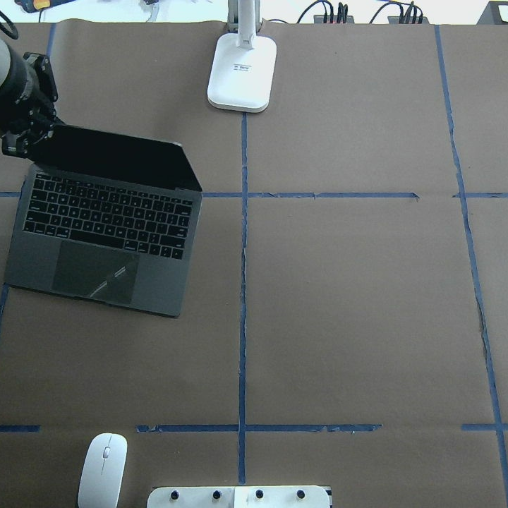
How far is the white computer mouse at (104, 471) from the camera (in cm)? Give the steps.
Actual size ≈ 5.8 cm
Edges: (83, 468), (124, 474)
Apparent size = √((124 − 83)² + (474 − 468)²) = 41 px
Focal length ≈ 490 px
Distance from the camera = focal length × actual size / apparent size = 490 × 5.8 / 41 = 69.3 cm
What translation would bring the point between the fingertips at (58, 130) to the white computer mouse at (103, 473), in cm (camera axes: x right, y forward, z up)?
4.8, 4.2, -48.1
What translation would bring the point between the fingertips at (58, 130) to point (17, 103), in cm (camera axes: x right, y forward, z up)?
2.0, -15.5, -1.1
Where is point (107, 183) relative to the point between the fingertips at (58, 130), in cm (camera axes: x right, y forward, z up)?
1.3, 17.8, -4.6
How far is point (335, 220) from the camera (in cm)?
88.6
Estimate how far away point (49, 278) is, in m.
0.826
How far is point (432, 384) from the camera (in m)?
0.785
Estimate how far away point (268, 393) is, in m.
0.774
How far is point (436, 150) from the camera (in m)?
0.937
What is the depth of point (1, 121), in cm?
53.1
